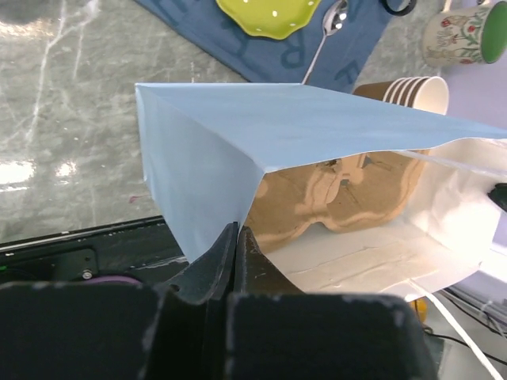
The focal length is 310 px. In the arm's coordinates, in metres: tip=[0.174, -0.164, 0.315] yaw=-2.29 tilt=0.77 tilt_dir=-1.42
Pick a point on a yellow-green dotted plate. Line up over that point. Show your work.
Yellow-green dotted plate: pixel (272, 19)
Where the gripper would land: (207, 204)
Error right in the picture ≈ 0.214 m
Error up in the picture ≈ 0.159 m
Picture right, in the arm's axes = (cos(yaw), sin(yaw)) = (cos(-2.29), sin(-2.29)) = (-0.659, -0.752)
Picture up, in the arm's axes = (-sin(yaw), cos(yaw)) = (0.752, -0.659)
Move = error right × picture right + error up × picture up = 0.214 × (-0.659, -0.752) + 0.159 × (0.752, -0.659) = (-0.021, -0.266) m
Goal = tip + move = (0.174, -0.164) + (-0.021, -0.266) = (0.153, -0.430) m
Distance to move = √((-0.021)² + (-0.266)²) = 0.267 m
Lined up before moving (within 0.02 m)? 0.267 ≥ 0.02, so no
